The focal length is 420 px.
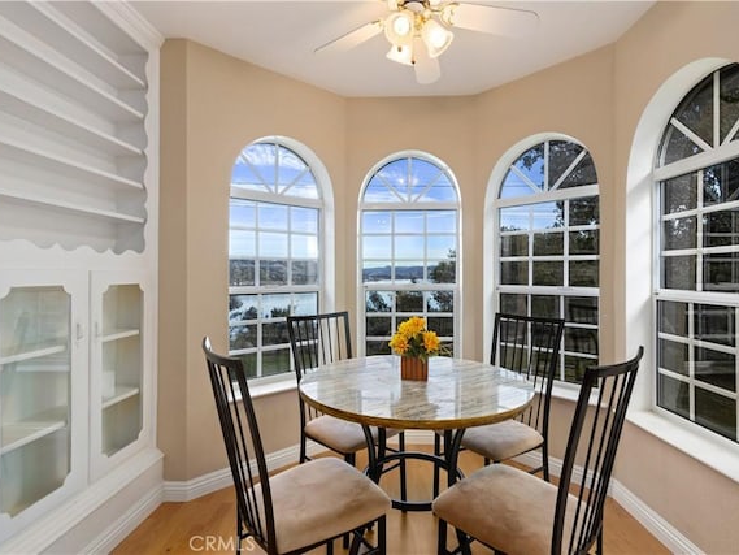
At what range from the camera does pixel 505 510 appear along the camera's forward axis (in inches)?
55.8

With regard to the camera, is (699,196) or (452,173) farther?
(452,173)

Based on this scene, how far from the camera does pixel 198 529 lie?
2167mm

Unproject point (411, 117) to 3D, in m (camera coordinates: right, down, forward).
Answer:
(0.32, -1.22, 3.20)

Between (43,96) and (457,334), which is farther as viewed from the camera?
(457,334)

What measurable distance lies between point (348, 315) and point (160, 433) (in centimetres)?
141

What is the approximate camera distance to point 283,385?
115 inches

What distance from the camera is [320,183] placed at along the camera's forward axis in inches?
130

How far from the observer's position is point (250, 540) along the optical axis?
2112 millimetres

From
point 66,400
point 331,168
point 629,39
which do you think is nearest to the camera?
point 66,400

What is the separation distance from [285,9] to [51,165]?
135 centimetres

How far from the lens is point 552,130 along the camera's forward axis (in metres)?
2.75

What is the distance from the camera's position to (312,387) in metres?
1.86

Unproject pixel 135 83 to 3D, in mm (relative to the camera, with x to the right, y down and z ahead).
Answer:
(-1304, -1080, 2364)

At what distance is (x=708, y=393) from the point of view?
6.56 feet

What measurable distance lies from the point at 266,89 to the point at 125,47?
82 centimetres

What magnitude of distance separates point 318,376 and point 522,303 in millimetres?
1726

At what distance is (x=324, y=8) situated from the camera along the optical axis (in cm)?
214

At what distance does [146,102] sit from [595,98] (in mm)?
2664

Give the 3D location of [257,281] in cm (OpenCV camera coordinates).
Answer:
(-78, 3, 296)

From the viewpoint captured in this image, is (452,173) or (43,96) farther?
(452,173)

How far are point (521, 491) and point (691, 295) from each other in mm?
1397

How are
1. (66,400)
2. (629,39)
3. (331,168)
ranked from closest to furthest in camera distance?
(66,400), (629,39), (331,168)
